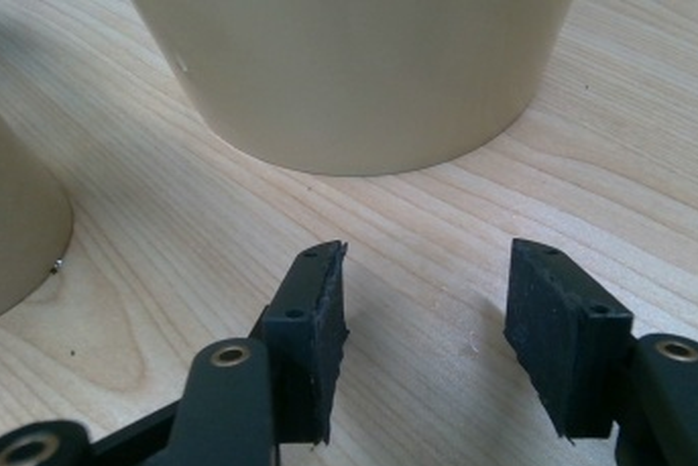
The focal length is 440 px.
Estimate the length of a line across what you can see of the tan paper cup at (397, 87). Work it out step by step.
Physical size ≈ 10.9 cm
Edge pixels: (184, 87), (536, 87)
Size in pixels = 536 − 184 = 352 px
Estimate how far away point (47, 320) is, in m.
0.112
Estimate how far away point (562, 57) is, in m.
0.167
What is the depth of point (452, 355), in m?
0.107
